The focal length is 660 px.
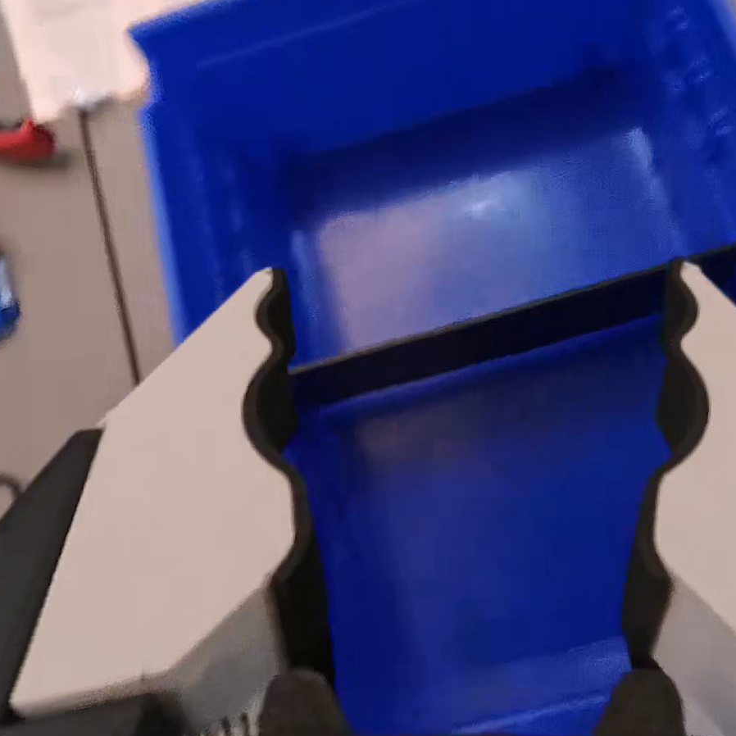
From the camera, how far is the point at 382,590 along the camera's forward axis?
0.300m

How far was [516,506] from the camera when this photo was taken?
0.290 meters

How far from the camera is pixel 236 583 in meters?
0.073

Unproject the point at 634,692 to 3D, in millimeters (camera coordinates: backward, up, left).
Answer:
(-57, -29, -24)

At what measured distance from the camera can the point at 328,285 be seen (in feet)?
1.094

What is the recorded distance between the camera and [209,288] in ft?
0.841

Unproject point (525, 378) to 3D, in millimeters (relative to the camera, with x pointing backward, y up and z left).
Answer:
(-297, -5, -76)

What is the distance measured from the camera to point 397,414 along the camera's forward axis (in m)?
0.312

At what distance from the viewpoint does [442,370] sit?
279mm

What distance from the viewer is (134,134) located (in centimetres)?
38.4

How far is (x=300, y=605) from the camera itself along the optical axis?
0.076 metres
